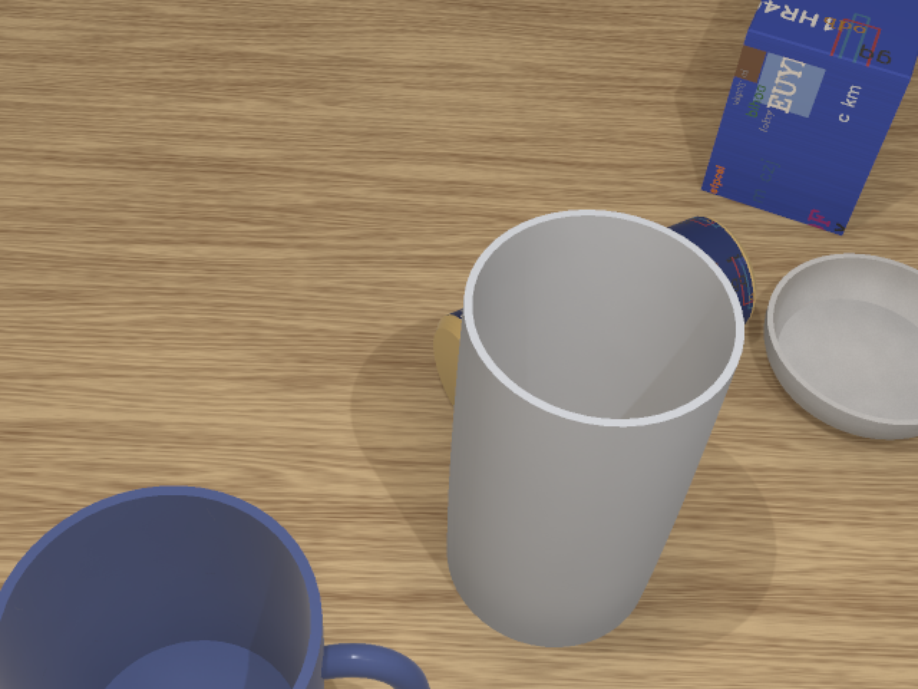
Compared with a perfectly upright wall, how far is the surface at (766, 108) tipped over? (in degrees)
0
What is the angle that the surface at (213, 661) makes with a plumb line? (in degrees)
90
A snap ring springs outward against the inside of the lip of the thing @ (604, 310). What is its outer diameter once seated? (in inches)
3.1
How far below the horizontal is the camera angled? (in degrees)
51
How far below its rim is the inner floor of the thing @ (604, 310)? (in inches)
5.5
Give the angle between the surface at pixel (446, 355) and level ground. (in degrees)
90
